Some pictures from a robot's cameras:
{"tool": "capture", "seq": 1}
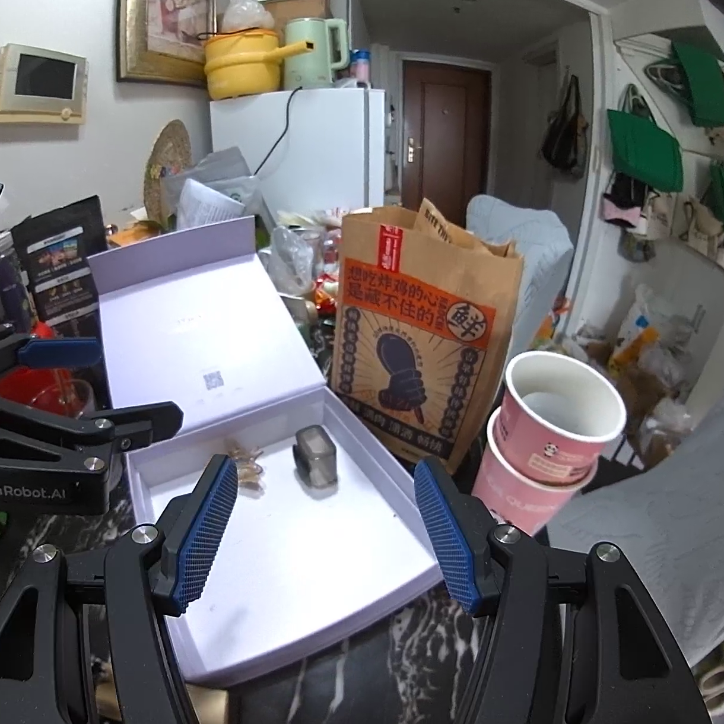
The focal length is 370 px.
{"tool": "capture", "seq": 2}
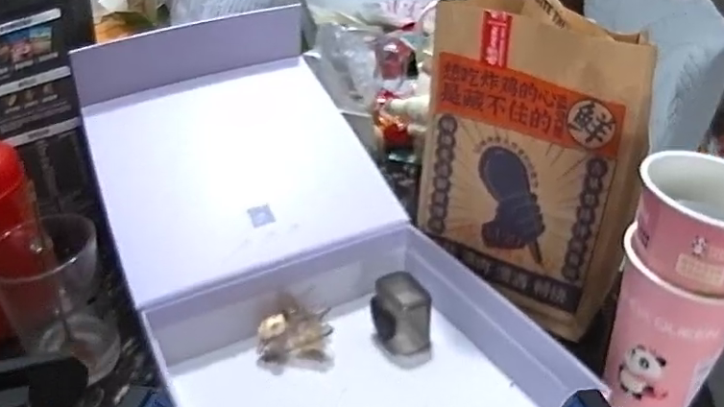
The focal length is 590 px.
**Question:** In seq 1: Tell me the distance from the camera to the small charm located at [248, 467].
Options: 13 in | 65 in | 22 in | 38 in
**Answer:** 13 in

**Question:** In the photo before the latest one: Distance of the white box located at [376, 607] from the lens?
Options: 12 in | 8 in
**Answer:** 8 in

